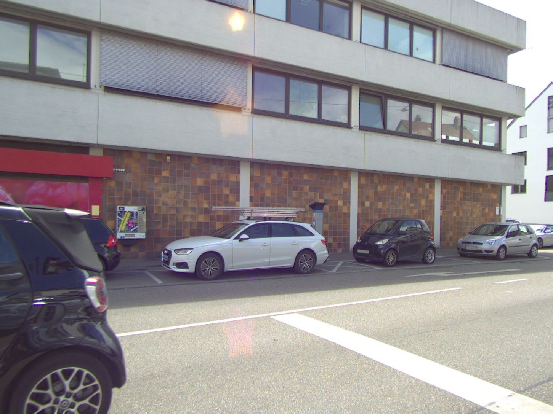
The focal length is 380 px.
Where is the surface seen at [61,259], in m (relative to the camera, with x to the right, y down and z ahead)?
(-1.55, 0.36, 2.60)

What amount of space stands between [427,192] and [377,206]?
3.35 meters

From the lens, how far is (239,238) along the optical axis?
9.43 meters

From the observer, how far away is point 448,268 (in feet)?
38.7

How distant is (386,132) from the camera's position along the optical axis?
17.8 metres

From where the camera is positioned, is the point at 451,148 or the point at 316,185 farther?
the point at 451,148

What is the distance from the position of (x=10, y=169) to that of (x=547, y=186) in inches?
942

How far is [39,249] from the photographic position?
100 inches

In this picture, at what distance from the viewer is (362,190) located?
17039 mm

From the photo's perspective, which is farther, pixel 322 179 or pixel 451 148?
pixel 451 148

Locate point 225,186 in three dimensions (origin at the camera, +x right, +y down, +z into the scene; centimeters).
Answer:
(-192, -73, 1383)

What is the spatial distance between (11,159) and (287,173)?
30.8ft

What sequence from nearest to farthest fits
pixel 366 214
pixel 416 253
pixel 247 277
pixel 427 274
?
1. pixel 247 277
2. pixel 427 274
3. pixel 416 253
4. pixel 366 214

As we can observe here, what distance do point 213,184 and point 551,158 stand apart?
147 ft

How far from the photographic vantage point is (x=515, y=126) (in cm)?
4741

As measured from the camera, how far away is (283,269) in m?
10.7

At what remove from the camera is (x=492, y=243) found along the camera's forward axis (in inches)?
612

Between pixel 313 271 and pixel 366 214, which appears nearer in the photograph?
pixel 313 271

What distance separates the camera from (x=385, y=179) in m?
17.7

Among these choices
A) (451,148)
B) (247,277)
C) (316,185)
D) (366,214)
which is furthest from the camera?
(451,148)

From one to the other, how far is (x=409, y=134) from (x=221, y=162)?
32.2 feet

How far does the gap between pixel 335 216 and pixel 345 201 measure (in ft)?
2.69

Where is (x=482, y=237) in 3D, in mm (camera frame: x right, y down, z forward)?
(8317, 1205, 15789)
